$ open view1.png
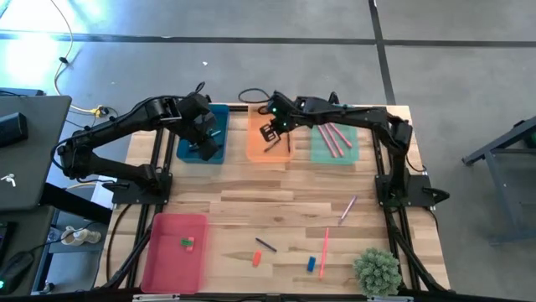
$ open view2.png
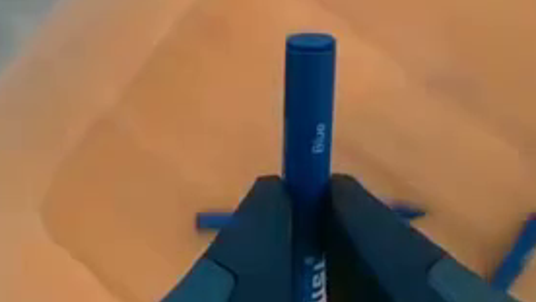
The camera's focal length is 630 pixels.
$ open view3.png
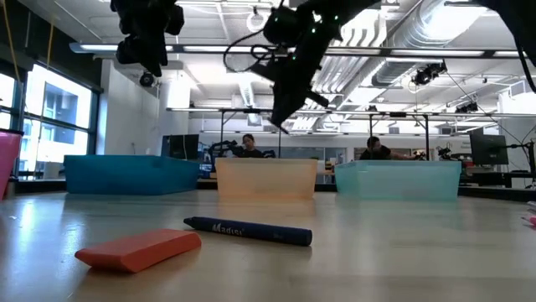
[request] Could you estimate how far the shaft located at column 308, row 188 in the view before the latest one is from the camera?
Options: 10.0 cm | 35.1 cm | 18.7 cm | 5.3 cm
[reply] 10.0 cm
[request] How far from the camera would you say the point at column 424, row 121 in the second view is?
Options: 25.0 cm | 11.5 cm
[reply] 25.0 cm
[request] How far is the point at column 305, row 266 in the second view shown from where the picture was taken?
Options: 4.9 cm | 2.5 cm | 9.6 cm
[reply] 9.6 cm
